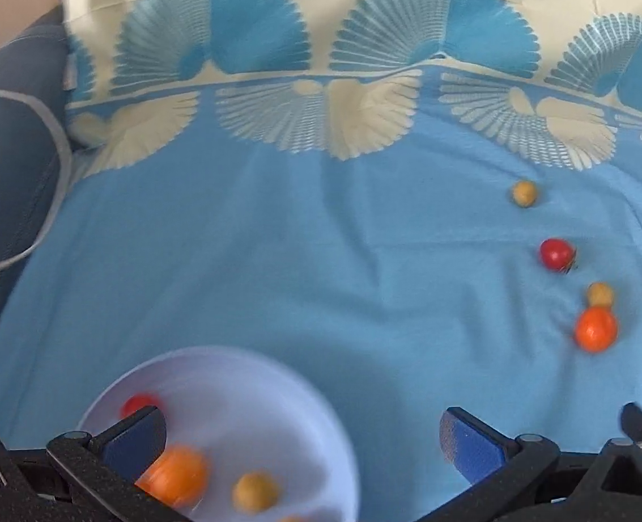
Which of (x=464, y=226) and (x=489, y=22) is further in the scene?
(x=489, y=22)

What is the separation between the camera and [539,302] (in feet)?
1.06

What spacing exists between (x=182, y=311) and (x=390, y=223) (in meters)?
0.20

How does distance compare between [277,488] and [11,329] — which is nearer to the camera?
[277,488]

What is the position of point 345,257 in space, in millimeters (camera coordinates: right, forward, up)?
(21, 357, 3)

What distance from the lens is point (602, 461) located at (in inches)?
2.88

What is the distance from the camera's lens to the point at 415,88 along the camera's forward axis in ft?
1.55

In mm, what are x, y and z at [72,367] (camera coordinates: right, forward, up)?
(-204, 295, -83)

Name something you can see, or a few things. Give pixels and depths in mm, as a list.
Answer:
- plate [261,383]: 272 mm

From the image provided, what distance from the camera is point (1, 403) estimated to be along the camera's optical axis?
0.27 metres

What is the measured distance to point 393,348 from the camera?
30.4 cm

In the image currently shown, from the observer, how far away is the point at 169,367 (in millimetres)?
276

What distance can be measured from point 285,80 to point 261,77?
1.26 inches

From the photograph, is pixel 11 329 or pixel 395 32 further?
pixel 395 32

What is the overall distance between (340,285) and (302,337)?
55mm

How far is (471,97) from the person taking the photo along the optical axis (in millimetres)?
473

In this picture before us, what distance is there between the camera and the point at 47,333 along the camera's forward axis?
1.034ft

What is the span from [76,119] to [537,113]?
0.60 metres
